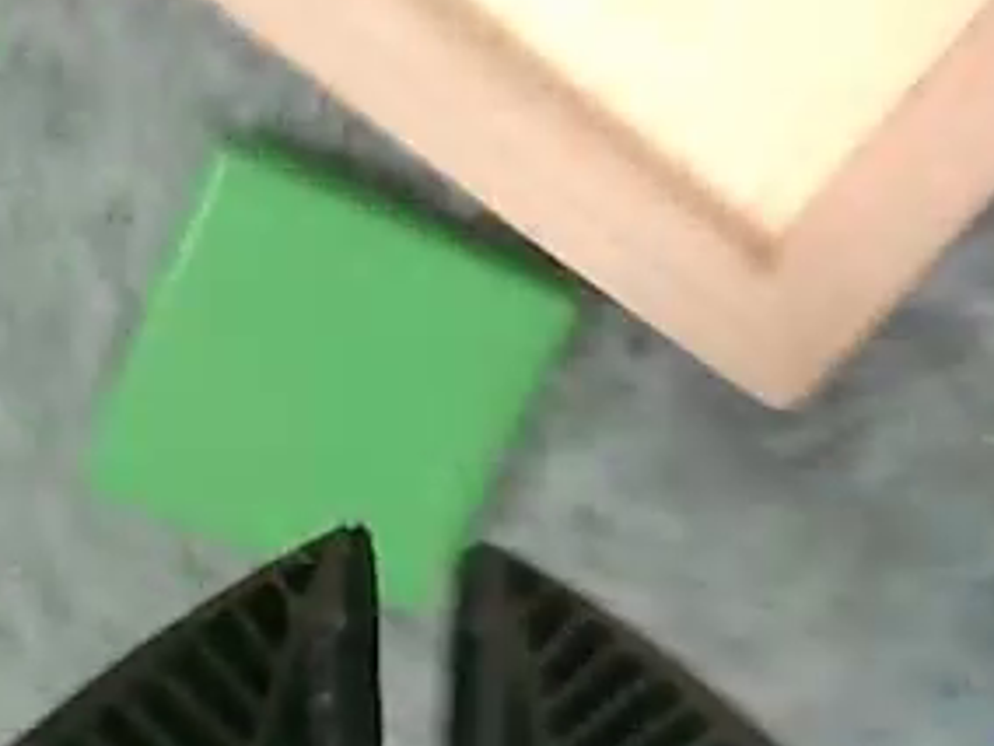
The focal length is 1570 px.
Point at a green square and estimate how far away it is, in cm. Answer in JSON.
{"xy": [337, 362], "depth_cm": 14.6}
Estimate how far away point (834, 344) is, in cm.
14.7
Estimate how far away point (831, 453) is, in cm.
16.1
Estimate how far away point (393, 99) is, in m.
0.14
